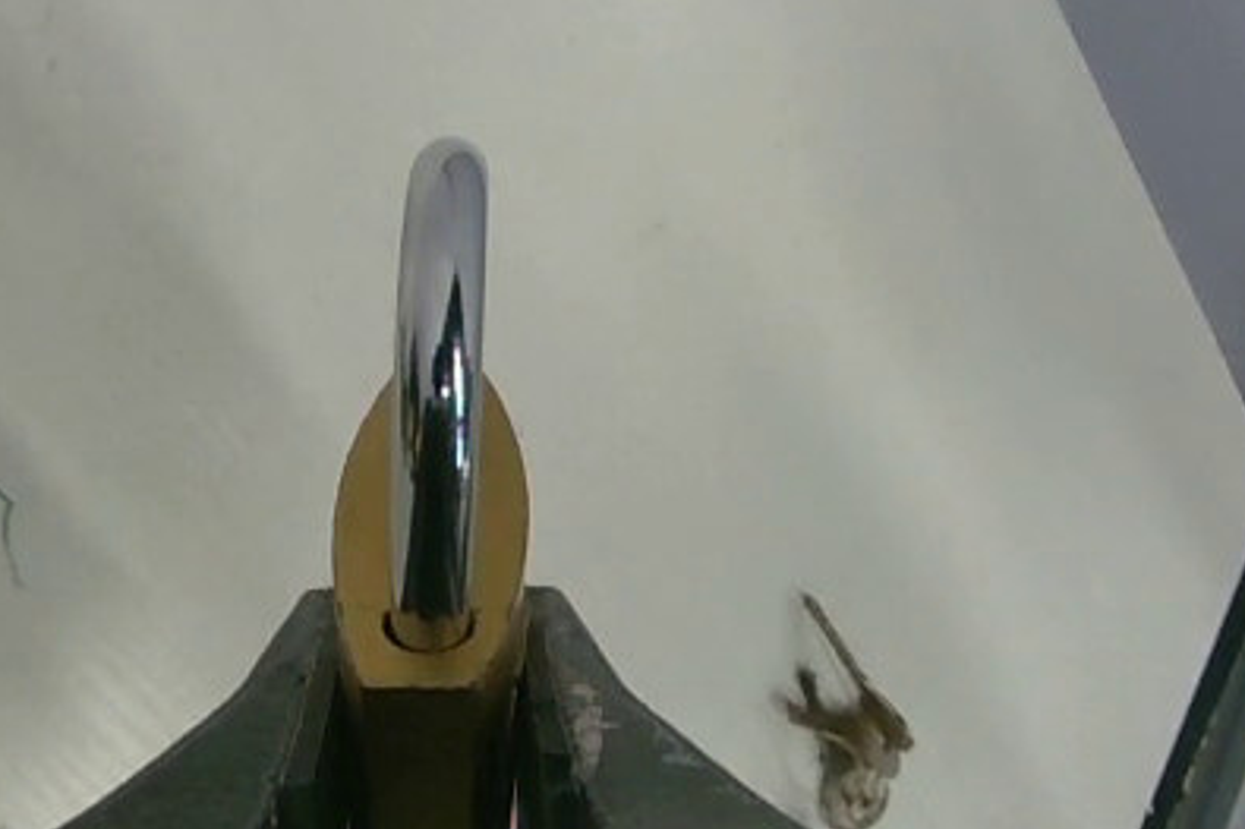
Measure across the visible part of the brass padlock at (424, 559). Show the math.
Actual span ≈ 1.7 cm
Edges: (335, 559), (524, 559)
Span in the image = 524 - 335 = 189 px
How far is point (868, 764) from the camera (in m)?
0.301
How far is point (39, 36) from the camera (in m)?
0.205
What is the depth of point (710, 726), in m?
0.280
